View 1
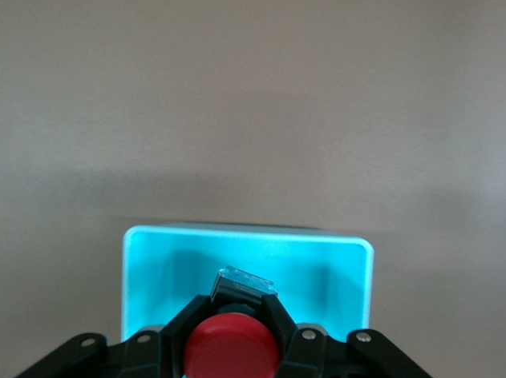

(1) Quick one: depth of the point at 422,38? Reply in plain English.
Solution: I'd say 23.9 centimeters.
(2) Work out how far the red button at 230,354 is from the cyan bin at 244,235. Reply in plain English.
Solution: Just about 7.9 centimeters.
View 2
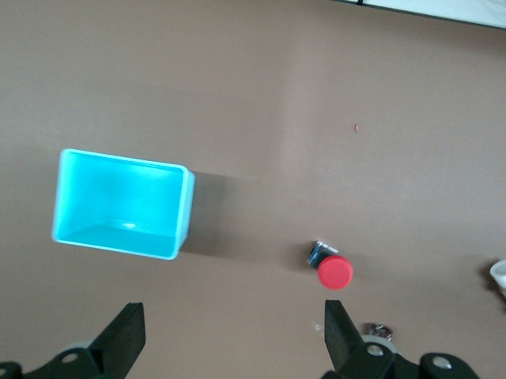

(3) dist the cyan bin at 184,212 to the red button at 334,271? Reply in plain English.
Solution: roughly 18.4 centimeters
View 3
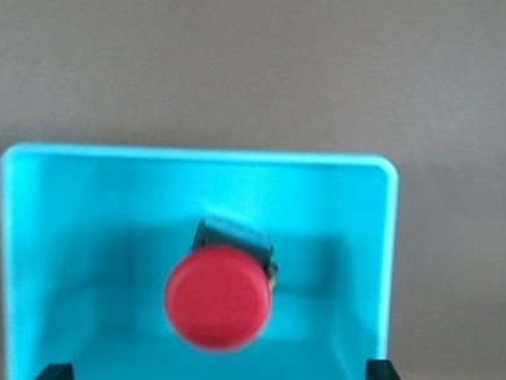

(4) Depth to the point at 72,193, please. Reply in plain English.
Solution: About 22.6 centimeters.
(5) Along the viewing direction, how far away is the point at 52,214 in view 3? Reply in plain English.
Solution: Roughly 20.8 centimeters.
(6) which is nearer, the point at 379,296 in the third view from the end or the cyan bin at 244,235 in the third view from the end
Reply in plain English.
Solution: That would be the cyan bin at 244,235 in the third view from the end.
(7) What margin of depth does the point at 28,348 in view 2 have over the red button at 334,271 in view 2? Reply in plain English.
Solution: 9.5 centimeters.
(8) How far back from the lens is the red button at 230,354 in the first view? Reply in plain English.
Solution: Somewhere near 11.1 centimeters.
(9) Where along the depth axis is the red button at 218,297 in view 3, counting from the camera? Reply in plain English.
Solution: Looks like 17.5 centimeters.
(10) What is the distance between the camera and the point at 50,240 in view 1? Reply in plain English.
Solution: Roughly 25.5 centimeters from the viewpoint.
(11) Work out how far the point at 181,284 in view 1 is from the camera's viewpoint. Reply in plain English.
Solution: About 25.0 centimeters.
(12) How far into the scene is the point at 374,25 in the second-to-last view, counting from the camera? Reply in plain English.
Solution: Maybe 39.2 centimeters.
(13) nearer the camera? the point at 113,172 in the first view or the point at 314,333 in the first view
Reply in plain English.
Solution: It's the point at 314,333 in the first view.
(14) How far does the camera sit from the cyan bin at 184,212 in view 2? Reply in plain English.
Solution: I'd say 36.2 centimeters.
